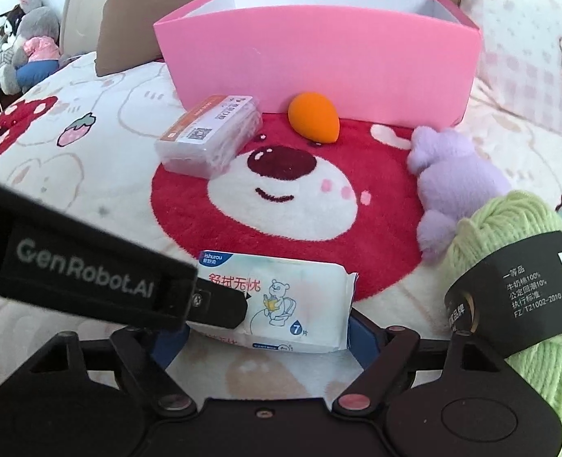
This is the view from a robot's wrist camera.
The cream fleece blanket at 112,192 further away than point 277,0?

no

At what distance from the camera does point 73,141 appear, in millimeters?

311

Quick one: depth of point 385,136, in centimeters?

24.4

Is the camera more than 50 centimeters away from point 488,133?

no

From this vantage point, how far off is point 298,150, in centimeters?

23.6

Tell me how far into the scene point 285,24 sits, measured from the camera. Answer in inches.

7.9

